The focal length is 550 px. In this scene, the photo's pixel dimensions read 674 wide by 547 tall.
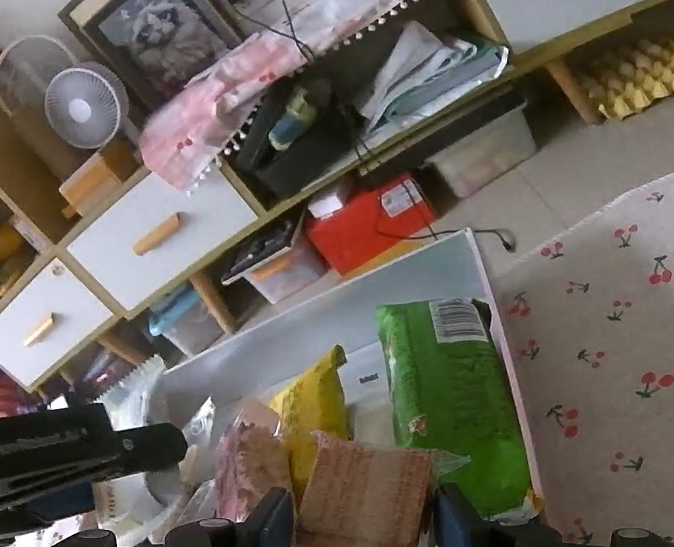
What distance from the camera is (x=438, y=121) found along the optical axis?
94.6 cm

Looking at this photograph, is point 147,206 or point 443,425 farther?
point 147,206

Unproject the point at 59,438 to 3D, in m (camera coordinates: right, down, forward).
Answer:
(-0.091, 0.050, 0.158)

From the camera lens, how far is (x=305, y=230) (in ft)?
3.597

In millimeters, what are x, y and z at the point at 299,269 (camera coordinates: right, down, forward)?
(-75, -9, 1121)

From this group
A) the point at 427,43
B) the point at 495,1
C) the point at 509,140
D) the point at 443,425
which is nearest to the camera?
the point at 443,425

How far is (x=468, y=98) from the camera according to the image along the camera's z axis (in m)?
0.918

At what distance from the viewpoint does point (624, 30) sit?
1066mm

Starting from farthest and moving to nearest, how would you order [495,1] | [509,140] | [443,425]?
[509,140], [495,1], [443,425]

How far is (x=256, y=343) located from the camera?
1.066ft

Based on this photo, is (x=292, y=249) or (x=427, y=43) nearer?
(x=427, y=43)

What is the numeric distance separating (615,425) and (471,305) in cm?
8.1

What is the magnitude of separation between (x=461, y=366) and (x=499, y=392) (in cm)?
1.8

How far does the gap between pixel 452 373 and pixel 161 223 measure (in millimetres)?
913

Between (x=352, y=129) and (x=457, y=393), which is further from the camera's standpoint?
(x=352, y=129)

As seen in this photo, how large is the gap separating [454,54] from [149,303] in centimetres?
76.9

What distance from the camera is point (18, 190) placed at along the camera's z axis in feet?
3.291

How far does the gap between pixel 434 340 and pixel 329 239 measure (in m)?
0.842

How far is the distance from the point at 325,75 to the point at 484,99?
291 millimetres

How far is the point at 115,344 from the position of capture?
3.908ft

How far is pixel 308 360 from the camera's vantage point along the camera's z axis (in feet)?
1.071

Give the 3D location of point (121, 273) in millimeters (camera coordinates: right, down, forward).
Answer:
(-437, -12, 1072)

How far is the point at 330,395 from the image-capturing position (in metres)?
0.248
